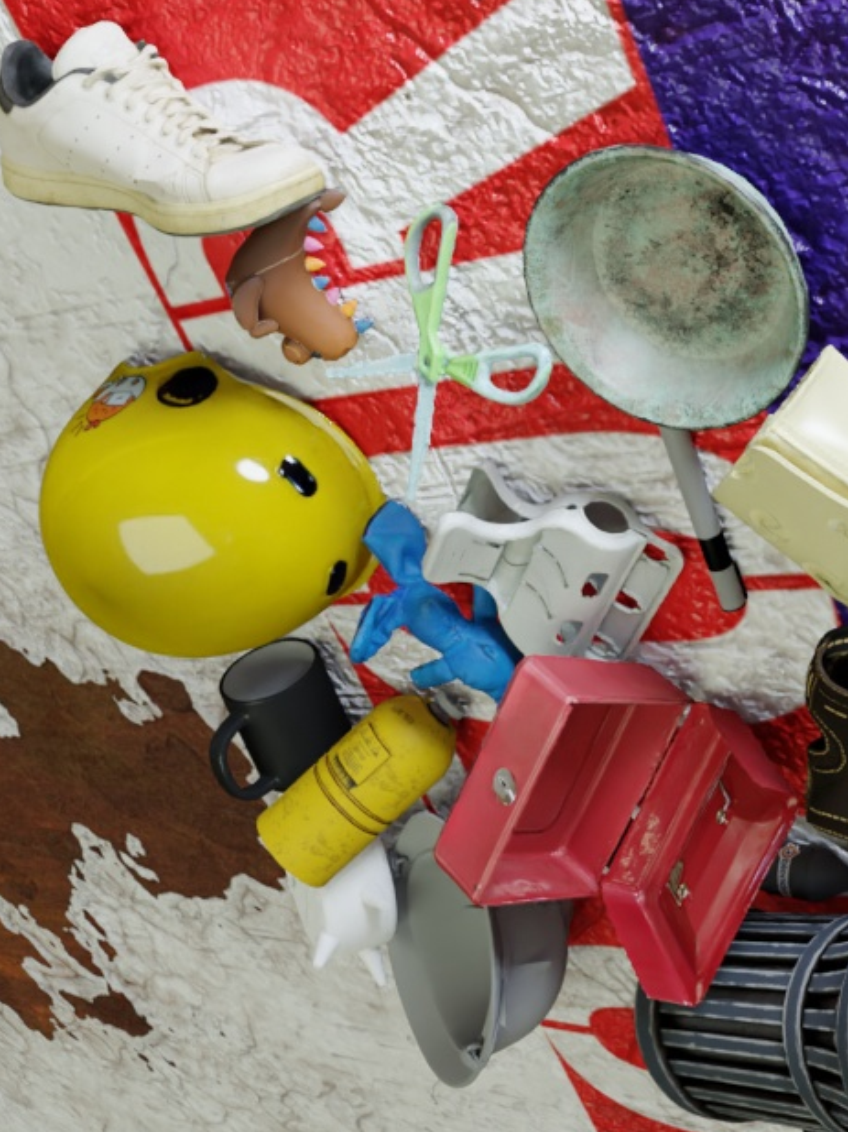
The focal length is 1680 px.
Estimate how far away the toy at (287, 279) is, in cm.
99.1
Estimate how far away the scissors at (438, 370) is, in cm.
94.7
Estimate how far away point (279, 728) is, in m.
1.20
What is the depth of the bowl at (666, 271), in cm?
85.2
